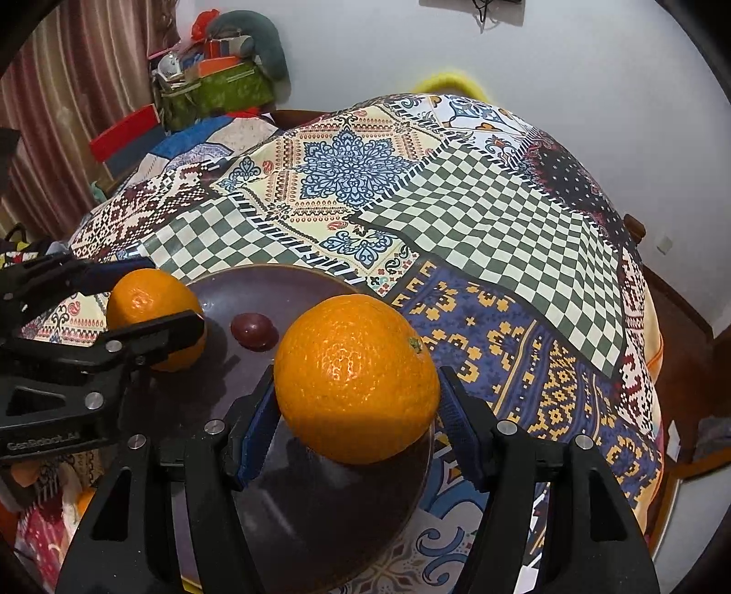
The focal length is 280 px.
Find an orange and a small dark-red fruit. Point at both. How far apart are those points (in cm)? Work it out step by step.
Orange: pixel (357, 379), depth ≈ 8.1 cm
Small dark-red fruit: pixel (254, 330), depth ≈ 15.2 cm
Difference across the image ≈ 5.9 cm
Depth difference = 15.2 - 8.1 = 7.1 cm
Distance = √(difference across the image² + depth difference²) = √(5.9² + 7.1²) = 9.2 cm
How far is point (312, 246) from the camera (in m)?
0.221
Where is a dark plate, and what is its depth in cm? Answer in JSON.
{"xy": [320, 503], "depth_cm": 10.8}
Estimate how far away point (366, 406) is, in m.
0.078
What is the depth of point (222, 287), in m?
0.170
